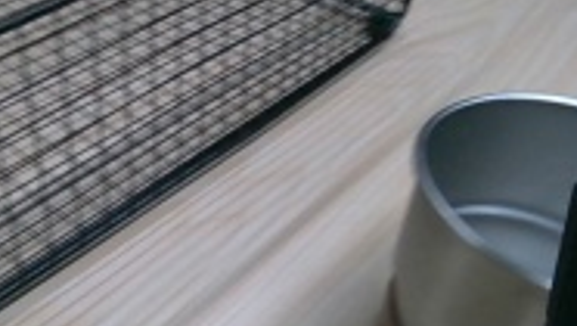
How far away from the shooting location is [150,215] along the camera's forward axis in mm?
268

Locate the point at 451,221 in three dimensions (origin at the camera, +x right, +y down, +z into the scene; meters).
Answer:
(0.036, 0.013, 0.159)

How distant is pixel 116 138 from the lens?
0.991ft

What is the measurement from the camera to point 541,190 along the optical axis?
222 millimetres

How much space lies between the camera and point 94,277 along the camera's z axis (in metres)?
0.24

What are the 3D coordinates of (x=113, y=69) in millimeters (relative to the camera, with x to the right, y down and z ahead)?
(-92, -49, 344)

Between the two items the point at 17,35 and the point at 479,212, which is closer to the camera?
the point at 479,212

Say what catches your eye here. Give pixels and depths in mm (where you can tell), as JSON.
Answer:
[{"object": "cup", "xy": [466, 308], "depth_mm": 165}, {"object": "basket", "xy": [48, 41]}]

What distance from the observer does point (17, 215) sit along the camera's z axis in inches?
9.88

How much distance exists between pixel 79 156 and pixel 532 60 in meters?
0.26

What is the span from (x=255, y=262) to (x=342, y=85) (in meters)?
0.14

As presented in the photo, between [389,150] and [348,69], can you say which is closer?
[389,150]

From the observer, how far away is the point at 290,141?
1.042 feet

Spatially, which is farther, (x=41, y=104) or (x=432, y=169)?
(x=41, y=104)

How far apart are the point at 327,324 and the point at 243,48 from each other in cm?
18.9

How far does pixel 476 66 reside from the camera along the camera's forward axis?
15.36 inches

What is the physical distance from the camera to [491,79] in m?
0.38

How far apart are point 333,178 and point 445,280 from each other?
0.450ft
